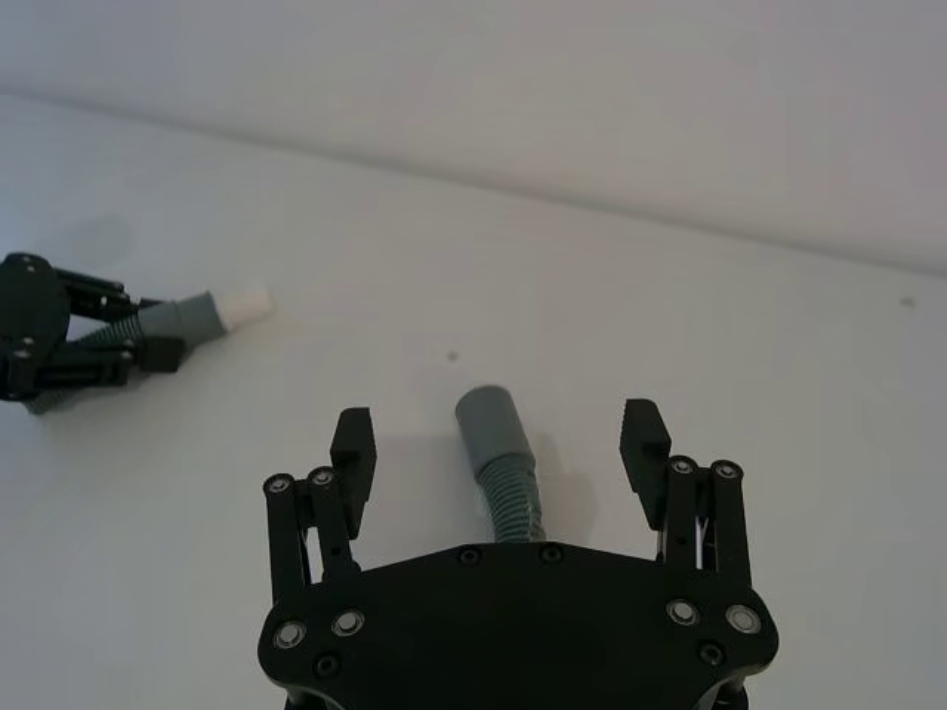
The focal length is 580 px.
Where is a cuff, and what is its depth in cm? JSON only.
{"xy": [489, 422], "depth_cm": 25.1}
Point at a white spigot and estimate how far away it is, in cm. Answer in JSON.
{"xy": [244, 306], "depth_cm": 32.7}
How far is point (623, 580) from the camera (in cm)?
10.9
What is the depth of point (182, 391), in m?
0.306
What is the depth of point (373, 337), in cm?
33.3
